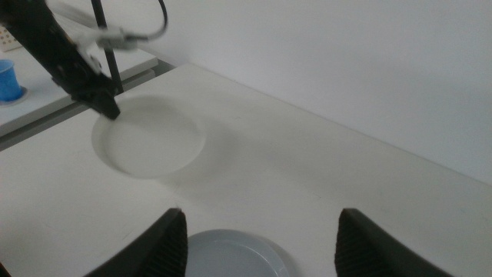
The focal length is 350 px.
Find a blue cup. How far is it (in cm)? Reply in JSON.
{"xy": [8, 81], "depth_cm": 79.4}
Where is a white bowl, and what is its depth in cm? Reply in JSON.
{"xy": [150, 142], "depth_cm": 64.1}
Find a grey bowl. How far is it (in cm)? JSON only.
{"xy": [230, 255], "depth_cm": 49.5}
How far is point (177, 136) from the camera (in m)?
0.663
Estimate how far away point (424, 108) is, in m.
0.609
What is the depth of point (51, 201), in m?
0.581
